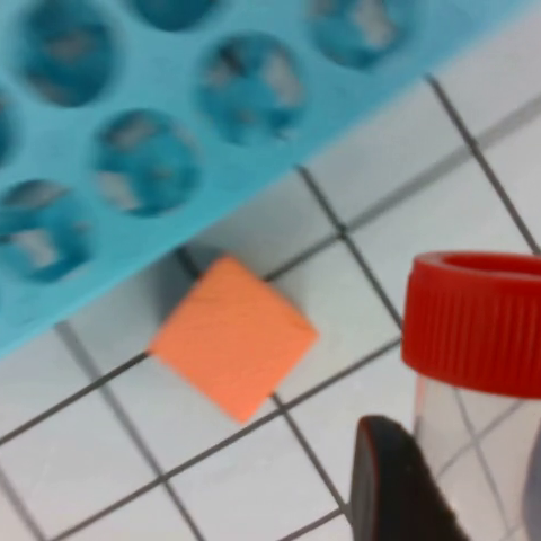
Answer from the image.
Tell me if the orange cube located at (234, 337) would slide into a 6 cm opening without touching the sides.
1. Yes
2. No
1.
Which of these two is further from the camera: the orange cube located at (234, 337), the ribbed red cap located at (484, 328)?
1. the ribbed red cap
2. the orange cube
2.
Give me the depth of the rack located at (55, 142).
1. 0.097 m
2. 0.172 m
2.
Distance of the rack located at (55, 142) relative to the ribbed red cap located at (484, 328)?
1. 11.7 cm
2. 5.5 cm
1.
